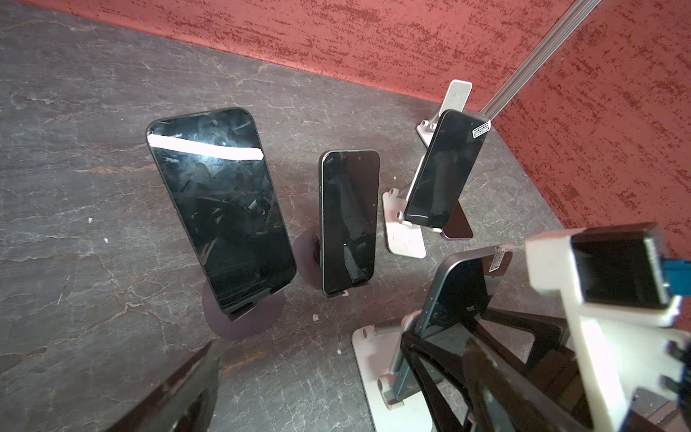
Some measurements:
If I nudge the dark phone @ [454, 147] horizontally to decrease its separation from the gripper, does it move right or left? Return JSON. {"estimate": "left"}
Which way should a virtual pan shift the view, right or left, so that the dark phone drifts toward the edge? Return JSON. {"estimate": "left"}
